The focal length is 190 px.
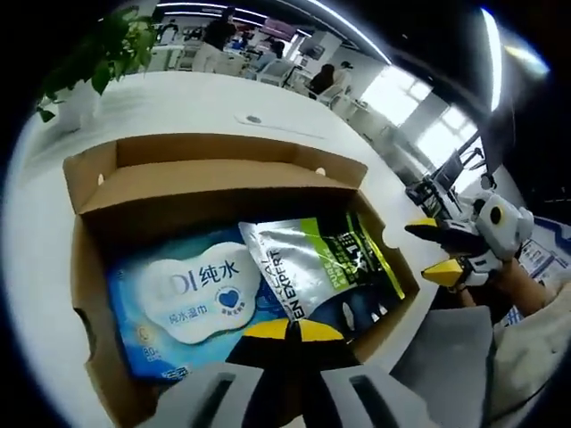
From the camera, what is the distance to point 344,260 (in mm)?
174

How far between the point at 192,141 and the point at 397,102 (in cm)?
503.9

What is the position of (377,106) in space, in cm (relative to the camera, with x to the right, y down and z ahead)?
(208.3, -315.0, 357.5)

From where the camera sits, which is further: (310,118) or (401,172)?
(401,172)

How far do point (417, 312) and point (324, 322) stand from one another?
0.965ft

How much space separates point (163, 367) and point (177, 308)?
0.168 ft

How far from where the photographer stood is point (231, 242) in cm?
16.0

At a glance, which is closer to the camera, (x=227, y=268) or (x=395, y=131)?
(x=227, y=268)

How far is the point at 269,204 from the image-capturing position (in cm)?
16.9

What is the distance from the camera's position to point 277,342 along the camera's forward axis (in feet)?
0.243

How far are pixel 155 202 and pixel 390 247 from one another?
23.6cm

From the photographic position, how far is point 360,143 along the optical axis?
2.548ft

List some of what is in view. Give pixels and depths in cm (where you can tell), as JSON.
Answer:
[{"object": "brown cardboard shoe box", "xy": [89, 267]}, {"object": "white round desk", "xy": [178, 98], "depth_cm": 34.0}, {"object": "silver-green pouch", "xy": [312, 267], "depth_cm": 15.3}]

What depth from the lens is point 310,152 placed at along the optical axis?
29.6cm

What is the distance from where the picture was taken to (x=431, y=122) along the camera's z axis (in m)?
2.878

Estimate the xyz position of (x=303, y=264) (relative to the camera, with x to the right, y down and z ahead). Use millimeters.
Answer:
(8, 26, 152)

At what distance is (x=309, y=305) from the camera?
13.6 cm

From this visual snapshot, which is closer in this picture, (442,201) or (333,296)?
(333,296)
